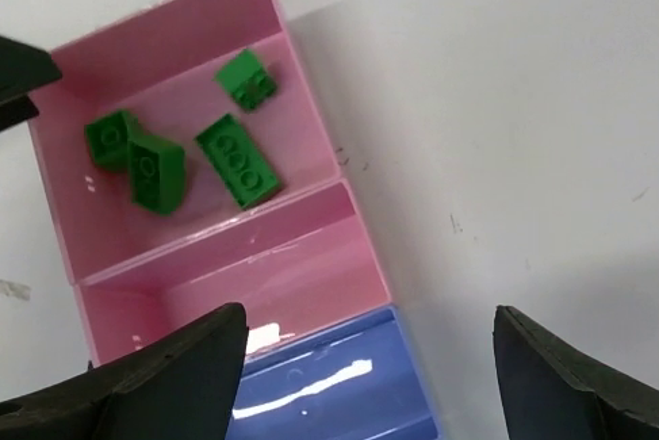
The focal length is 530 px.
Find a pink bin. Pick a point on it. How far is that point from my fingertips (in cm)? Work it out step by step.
Where the fingertips would meet: at (367, 319), depth ~ 14.9 cm
Pink bin: at (292, 257), depth ~ 36.0 cm
Forward = object depth - fingertip depth = 36.0 - 14.9 = 21.1 cm
Right of the fingertips ~ -5.9 cm
Down from the fingertips ~ -1.4 cm
Straight-line distance = sqrt(forward**2 + right**2 + down**2) = sqrt(21.1**2 + (-5.9)**2 + (-1.4)**2) = 22.0 cm
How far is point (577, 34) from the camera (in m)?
0.368
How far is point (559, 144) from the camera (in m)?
0.357
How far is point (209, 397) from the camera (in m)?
0.122
